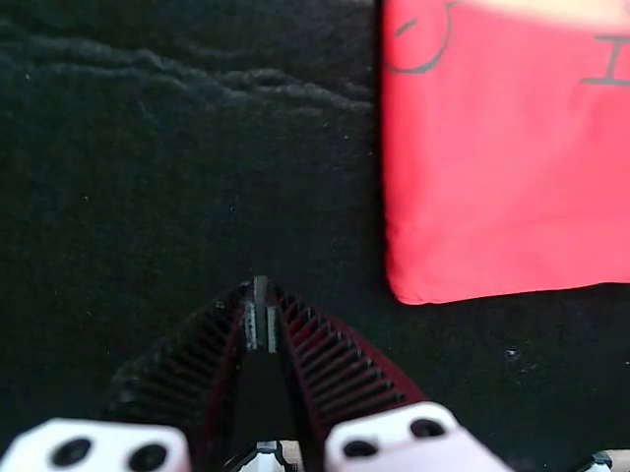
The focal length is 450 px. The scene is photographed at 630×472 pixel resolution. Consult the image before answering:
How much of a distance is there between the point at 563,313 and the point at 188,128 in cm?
18.4

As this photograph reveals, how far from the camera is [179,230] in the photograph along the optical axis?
187mm

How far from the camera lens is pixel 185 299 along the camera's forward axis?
20.2 cm

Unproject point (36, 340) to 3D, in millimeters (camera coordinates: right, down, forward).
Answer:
(-126, 52, 211)

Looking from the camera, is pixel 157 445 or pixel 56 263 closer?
pixel 157 445

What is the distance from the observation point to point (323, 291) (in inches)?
7.91

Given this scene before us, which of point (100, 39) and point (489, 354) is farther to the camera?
point (489, 354)

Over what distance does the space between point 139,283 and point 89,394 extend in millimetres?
75

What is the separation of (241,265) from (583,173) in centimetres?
14.1

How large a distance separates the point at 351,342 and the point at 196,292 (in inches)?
4.47

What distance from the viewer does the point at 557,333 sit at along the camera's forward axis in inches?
8.38

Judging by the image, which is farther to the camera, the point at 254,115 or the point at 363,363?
the point at 254,115

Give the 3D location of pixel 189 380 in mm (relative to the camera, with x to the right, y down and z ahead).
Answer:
(-23, 30, 91)

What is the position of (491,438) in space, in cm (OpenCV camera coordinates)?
(10.1, 11.2, 24.3)

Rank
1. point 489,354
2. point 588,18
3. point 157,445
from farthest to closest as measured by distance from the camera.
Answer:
point 489,354
point 588,18
point 157,445

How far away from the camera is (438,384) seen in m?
0.226

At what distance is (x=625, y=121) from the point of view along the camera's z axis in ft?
0.538

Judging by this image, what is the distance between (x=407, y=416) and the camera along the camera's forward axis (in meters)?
0.080

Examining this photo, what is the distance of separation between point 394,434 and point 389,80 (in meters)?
0.122

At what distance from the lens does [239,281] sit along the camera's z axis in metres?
0.198

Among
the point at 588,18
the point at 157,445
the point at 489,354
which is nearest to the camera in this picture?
the point at 157,445

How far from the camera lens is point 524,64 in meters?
0.156

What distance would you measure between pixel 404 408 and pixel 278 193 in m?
0.113
